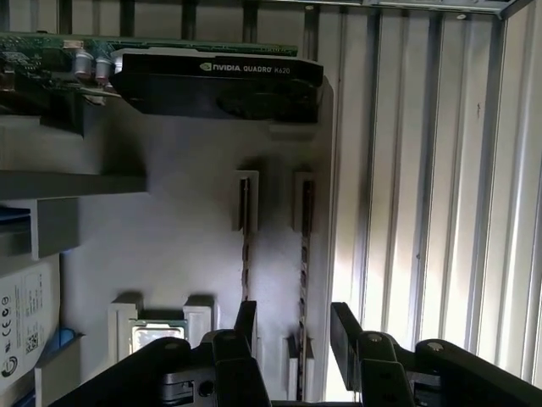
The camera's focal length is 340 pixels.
From the viewpoint of this photo, the graphics card at pixel (221, 85) is 143 mm away.
The direct distance between point (338, 216) and point (36, 288) works out to 186 mm.
Seen from the camera, the grey parts tray at pixel (170, 230) lies at a depth of 213 mm.
